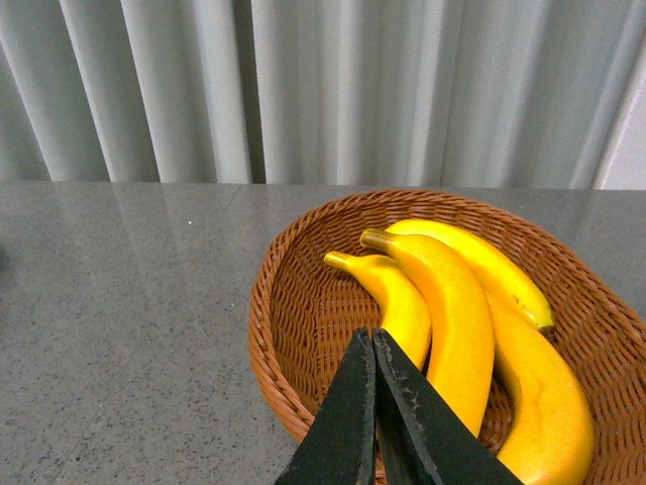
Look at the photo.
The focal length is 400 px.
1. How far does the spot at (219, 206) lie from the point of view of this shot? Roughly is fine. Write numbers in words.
twenty-two inches
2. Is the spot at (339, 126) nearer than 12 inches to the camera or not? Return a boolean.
false
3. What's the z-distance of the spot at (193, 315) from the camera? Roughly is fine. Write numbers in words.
fourteen inches
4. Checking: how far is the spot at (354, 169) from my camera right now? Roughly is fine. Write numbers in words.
twenty-five inches
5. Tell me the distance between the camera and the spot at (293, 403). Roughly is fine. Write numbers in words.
eight inches
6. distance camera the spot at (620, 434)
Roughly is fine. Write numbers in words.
nine inches
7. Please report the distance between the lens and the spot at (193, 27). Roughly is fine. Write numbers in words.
twenty-two inches
